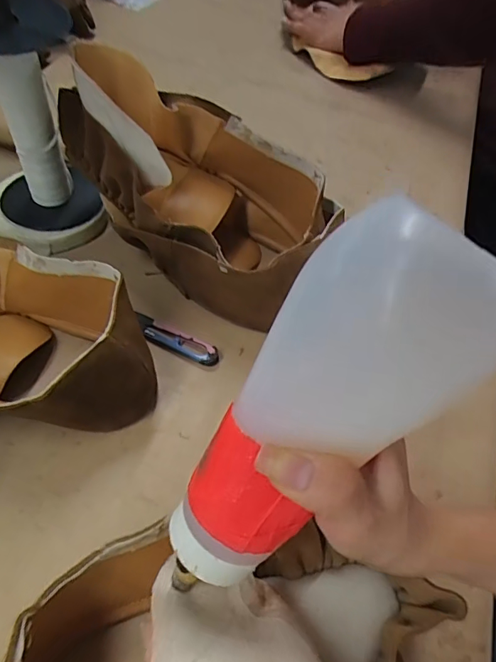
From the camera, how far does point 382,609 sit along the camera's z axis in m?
0.276

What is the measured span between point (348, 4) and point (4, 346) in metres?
0.707

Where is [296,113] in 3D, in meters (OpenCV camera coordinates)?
(0.061, -0.271, 0.589)

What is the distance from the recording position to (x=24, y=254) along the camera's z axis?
0.363 metres

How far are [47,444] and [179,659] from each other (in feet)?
0.669

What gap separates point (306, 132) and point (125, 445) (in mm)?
423

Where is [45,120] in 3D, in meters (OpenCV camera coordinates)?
(-0.171, -0.178, 0.400)

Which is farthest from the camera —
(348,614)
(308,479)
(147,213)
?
(147,213)

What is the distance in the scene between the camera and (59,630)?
0.861 ft

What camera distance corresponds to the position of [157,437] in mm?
356

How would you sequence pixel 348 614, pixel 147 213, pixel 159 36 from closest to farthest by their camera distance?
pixel 348 614
pixel 147 213
pixel 159 36

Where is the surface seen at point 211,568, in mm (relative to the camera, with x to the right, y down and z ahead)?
(-15, 101, 201)

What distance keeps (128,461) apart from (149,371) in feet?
0.224

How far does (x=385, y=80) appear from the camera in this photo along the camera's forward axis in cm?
65.0

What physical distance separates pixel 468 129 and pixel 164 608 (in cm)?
70.2

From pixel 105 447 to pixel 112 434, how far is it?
0.035ft

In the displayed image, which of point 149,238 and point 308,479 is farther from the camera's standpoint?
point 149,238

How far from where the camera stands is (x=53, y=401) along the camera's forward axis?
29.3cm

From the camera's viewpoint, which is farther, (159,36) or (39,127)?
(159,36)

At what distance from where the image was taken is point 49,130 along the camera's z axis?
0.407m

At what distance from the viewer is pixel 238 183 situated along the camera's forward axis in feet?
1.502

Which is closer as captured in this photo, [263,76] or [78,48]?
[78,48]

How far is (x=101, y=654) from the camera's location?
0.271 m
